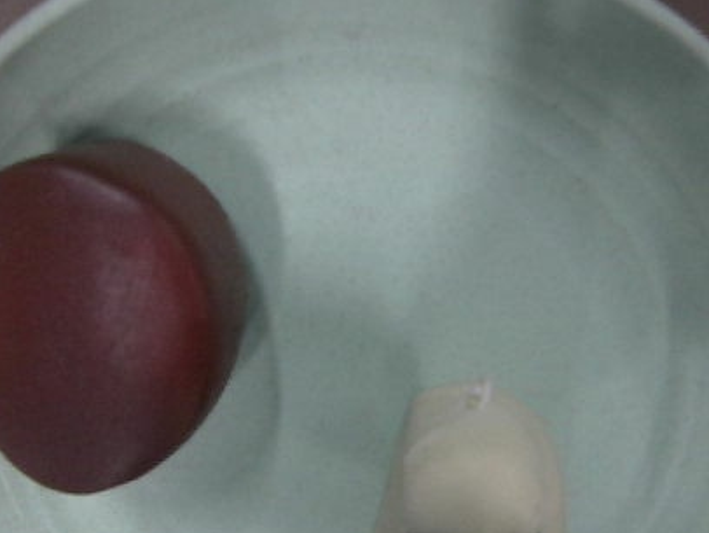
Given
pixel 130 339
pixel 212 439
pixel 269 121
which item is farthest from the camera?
pixel 212 439

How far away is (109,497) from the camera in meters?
0.190

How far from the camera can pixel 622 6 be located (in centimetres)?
13.6

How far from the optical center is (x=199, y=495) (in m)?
0.190

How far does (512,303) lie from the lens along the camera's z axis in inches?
6.86

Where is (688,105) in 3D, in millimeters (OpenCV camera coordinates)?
(62, -30, 146)

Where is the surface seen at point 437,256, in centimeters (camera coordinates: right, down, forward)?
(1.8, -0.2, 17.2)

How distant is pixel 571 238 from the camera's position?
0.555ft

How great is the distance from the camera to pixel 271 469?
188 millimetres

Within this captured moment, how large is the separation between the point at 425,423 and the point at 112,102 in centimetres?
9.0

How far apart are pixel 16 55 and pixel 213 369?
6.3 cm

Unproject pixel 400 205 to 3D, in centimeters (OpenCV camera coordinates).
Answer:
(1.0, -1.3, 16.9)

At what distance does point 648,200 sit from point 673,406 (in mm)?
49

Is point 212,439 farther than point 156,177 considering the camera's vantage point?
Yes

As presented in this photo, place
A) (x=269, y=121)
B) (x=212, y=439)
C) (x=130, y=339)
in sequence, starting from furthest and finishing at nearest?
(x=212, y=439), (x=269, y=121), (x=130, y=339)

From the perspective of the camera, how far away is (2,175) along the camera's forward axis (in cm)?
13.7

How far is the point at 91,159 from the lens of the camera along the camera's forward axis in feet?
0.458

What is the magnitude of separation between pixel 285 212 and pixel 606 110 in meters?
0.068

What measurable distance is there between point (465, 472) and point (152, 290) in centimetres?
6.8

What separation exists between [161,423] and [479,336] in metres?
0.070

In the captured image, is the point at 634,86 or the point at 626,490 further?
the point at 626,490

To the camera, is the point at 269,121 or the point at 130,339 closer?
the point at 130,339

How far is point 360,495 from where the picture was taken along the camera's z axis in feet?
0.620
